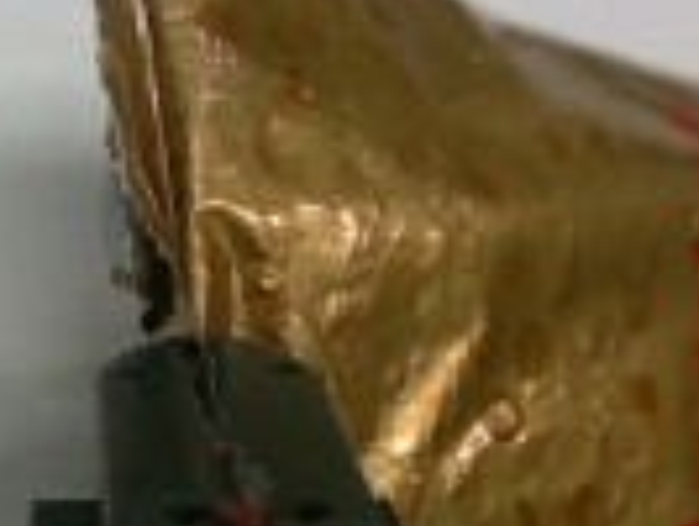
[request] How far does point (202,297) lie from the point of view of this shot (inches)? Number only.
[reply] 4.3
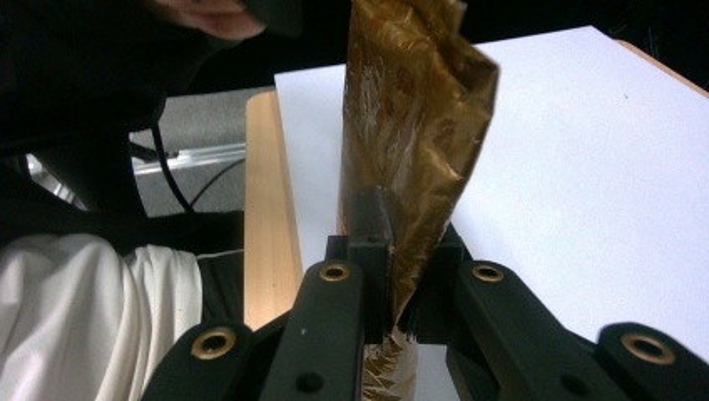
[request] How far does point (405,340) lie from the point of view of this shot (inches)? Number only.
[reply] 3.5
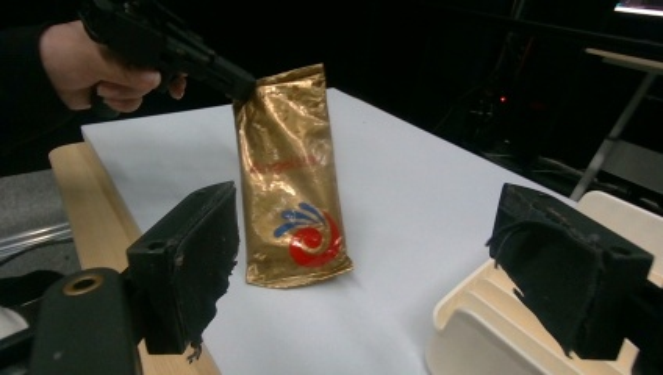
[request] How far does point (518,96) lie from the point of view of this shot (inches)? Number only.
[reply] 77.4
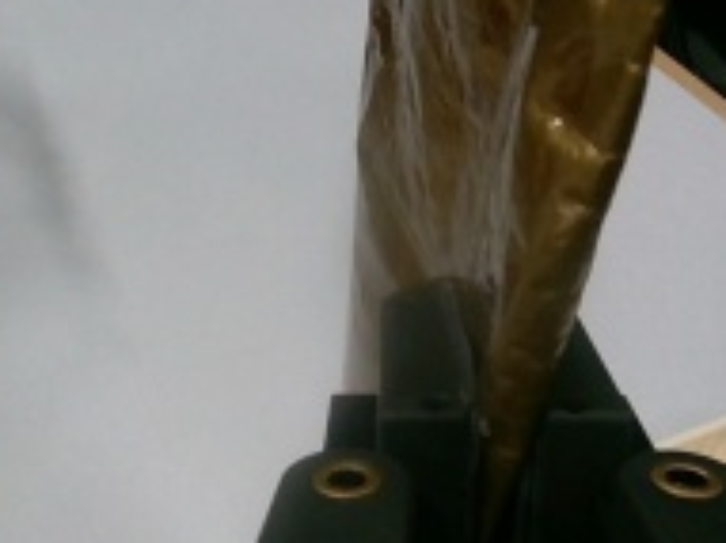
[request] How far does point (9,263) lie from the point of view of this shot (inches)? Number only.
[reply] 15.2
